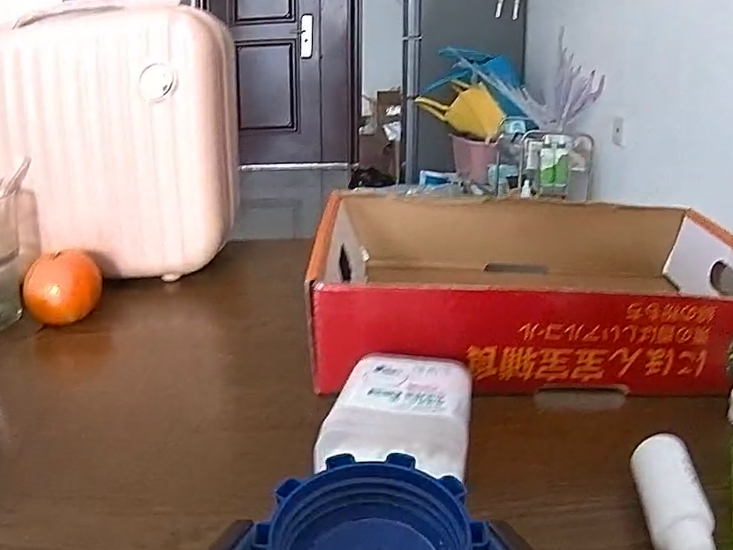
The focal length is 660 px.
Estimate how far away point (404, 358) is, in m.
0.37
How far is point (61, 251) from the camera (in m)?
0.47
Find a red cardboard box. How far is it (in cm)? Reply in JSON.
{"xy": [562, 342], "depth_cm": 36.6}
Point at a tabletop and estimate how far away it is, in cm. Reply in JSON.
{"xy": [130, 457], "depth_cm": 32.9}
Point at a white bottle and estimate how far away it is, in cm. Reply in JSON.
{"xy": [673, 506], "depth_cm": 26.2}
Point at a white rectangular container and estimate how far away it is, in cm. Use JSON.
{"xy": [399, 418], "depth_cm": 28.9}
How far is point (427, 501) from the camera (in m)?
0.15
